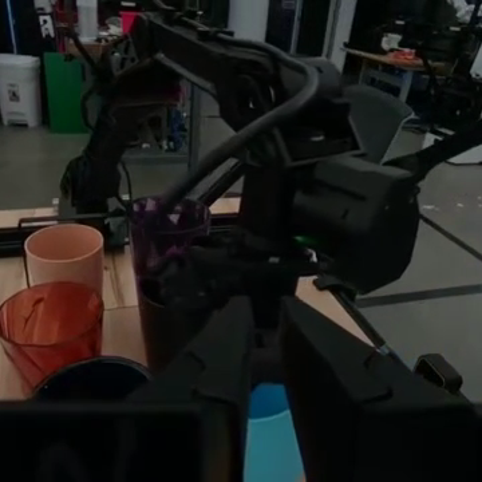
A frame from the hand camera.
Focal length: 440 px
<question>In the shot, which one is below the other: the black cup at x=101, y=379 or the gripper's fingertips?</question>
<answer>The black cup at x=101, y=379</answer>
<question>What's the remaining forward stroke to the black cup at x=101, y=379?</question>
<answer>~8.2 in</answer>
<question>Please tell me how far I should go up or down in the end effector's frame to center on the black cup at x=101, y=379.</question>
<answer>6.9 in down</answer>
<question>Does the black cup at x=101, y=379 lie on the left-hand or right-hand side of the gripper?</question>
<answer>Left</answer>
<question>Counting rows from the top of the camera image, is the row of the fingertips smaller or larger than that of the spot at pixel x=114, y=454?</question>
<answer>Smaller</answer>
